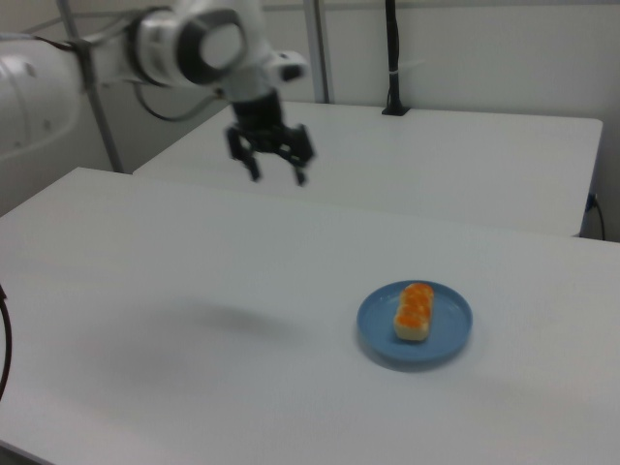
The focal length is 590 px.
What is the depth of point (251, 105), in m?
0.857
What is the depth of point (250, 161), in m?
0.976
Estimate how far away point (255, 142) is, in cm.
92.1
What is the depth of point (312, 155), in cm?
91.8
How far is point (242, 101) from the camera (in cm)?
88.0
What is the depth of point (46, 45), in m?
0.599
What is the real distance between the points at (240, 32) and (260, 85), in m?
0.085
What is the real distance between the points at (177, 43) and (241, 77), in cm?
12.7
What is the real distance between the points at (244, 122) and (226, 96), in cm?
4.7
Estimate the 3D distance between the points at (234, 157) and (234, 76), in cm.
17.9
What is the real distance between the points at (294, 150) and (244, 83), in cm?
14.4
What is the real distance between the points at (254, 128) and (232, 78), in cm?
8.3
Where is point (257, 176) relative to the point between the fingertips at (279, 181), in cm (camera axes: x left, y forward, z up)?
3.9, 1.7, 1.0
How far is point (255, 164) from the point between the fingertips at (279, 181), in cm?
5.1
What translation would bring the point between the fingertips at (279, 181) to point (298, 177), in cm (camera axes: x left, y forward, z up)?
-3.3, -4.2, 0.3
